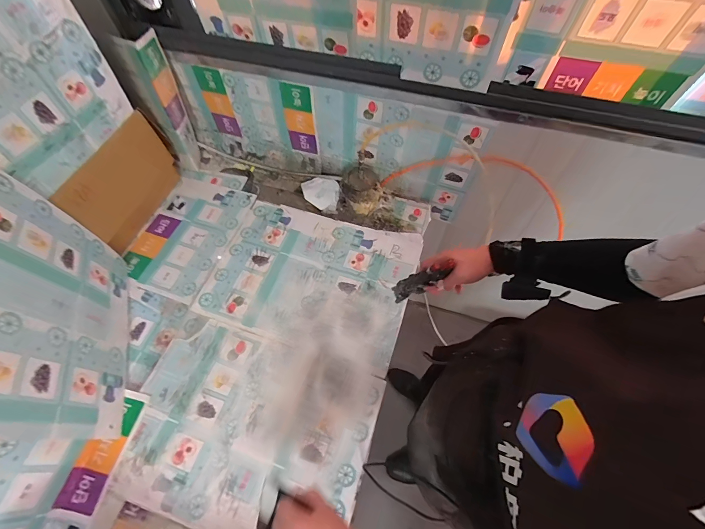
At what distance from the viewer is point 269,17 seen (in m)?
0.722

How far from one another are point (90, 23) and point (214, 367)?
914mm

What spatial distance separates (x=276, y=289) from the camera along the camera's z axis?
2.902ft

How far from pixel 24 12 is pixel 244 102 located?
0.448m

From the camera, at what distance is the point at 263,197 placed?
105.2 centimetres

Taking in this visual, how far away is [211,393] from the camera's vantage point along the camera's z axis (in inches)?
29.79

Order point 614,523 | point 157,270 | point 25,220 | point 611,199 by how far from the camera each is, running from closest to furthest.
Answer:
1. point 614,523
2. point 25,220
3. point 611,199
4. point 157,270

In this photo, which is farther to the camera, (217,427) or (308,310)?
(308,310)

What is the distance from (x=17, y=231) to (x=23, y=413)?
0.333m

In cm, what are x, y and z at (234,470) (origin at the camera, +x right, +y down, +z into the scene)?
(-24.6, 42.9, 68.4)

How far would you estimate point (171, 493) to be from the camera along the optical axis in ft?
2.185

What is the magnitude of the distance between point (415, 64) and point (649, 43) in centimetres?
41.3

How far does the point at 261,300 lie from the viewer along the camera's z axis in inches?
34.22

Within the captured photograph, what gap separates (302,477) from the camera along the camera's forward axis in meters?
0.680

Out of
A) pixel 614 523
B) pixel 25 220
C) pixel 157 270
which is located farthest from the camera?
pixel 157 270

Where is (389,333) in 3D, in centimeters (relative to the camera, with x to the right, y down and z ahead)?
(9.2, 17.1, 82.1)

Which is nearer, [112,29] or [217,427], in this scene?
[217,427]

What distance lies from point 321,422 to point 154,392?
0.395m

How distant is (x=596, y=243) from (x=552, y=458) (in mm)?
352

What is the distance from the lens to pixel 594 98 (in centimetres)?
68.3

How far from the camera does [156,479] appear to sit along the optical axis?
0.677 m

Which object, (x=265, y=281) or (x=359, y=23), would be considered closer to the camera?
(x=359, y=23)

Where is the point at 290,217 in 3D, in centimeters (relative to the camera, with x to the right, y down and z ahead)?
(-19.1, -14.3, 100.4)
